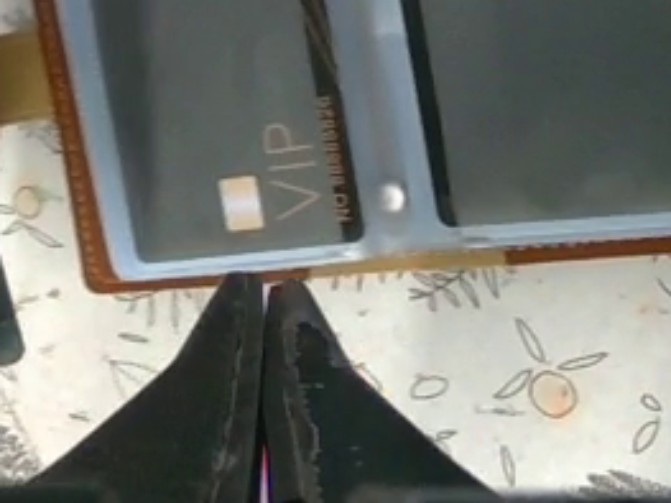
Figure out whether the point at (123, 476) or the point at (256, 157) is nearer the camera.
The point at (123, 476).
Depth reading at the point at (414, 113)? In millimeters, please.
211 millimetres.
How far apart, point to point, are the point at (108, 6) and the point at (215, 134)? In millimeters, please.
36 millimetres.
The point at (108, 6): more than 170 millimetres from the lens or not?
Yep.
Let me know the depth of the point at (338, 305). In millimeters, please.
238 millimetres.
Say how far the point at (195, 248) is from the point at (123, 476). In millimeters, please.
154 millimetres.
